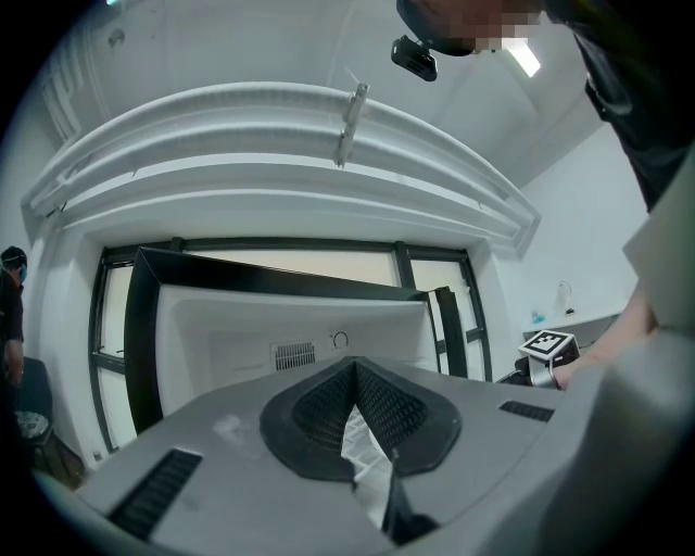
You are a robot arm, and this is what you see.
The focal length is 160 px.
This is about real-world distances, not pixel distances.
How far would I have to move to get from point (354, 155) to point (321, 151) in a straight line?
roughly 6.6 inches
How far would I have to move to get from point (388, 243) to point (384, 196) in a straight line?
roughly 15.2 inches
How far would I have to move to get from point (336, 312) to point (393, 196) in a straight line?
roughly 44.6 inches
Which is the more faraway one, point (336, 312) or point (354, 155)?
My answer is point (354, 155).
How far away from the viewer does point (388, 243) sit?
51.1 inches.
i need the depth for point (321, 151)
It's 27.0 inches away.
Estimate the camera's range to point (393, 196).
Around 42.0 inches.
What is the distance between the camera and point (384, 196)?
About 41.4 inches from the camera.
